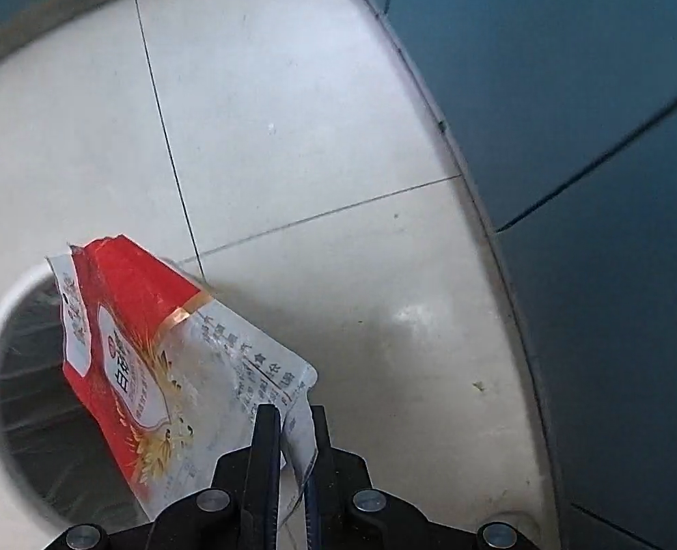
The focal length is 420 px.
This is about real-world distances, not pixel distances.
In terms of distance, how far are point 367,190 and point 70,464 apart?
477mm

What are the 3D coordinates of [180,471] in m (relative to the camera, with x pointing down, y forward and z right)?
(0.086, 0.160, -0.068)

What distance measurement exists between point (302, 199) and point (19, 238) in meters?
0.449

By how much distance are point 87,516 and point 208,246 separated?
36.1 cm

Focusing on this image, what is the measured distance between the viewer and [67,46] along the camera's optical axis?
0.590 m

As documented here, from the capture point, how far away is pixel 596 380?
360 mm

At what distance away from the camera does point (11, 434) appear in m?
0.254

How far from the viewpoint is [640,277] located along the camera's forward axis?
0.268 metres

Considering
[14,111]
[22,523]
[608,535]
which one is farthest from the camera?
[14,111]

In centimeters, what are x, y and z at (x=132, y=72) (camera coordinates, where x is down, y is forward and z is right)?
(-34.5, 58.0, -32.6)

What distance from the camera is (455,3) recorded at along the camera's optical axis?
14.76 inches

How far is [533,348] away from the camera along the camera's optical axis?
1.633 ft

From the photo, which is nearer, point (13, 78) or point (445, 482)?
point (445, 482)

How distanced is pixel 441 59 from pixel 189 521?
0.537 meters

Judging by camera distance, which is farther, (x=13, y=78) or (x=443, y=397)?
(x=13, y=78)

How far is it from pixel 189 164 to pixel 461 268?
1.304 feet

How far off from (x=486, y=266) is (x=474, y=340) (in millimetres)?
101

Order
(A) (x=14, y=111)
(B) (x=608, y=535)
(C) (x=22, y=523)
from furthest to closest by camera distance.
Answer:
1. (A) (x=14, y=111)
2. (C) (x=22, y=523)
3. (B) (x=608, y=535)

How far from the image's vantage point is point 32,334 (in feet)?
0.929

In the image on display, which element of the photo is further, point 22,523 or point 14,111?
point 14,111

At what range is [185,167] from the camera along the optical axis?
1.811 feet

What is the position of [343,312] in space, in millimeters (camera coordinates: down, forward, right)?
(47, 528, 6)

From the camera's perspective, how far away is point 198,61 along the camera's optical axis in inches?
23.06
